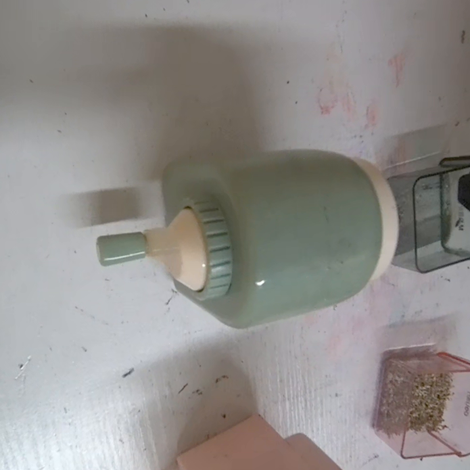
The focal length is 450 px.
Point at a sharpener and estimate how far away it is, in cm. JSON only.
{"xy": [293, 235], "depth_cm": 14.4}
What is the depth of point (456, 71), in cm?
26.4
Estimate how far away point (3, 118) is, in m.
0.18
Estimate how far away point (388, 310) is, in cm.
27.7
